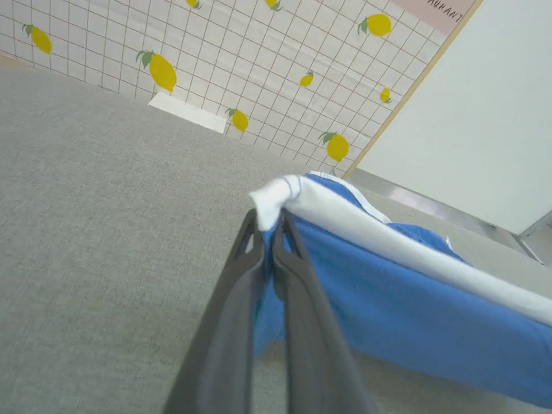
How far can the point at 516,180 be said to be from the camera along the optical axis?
4.160 feet

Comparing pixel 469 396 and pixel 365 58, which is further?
pixel 365 58

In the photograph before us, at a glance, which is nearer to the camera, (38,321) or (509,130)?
(38,321)

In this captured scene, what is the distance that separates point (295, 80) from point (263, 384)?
769 mm

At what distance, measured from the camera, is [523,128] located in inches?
43.07

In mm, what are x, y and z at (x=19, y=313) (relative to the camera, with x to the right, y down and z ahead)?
(-141, 59, 142)

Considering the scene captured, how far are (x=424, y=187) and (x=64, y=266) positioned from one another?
4.482 feet

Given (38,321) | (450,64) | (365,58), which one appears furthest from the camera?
(450,64)

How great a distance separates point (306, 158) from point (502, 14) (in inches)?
28.65

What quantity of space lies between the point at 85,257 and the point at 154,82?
74.6 centimetres

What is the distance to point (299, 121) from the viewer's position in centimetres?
86.4

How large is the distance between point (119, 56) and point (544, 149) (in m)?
1.596

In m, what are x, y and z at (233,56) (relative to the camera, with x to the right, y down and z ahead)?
(-0.116, -0.408, 0.732)

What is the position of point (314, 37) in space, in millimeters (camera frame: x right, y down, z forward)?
(99, -439, 709)

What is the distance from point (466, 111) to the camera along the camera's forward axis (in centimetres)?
104.1

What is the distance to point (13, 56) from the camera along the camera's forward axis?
69.8 cm

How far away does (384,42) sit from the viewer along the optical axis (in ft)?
2.375

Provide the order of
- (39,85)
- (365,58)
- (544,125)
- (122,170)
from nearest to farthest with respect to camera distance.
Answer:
(122,170), (39,85), (365,58), (544,125)

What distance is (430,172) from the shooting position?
1226mm

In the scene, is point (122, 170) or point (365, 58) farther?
point (365, 58)

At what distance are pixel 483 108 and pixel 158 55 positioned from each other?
44.20 inches

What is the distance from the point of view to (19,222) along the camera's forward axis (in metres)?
0.174

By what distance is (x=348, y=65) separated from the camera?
76.0cm
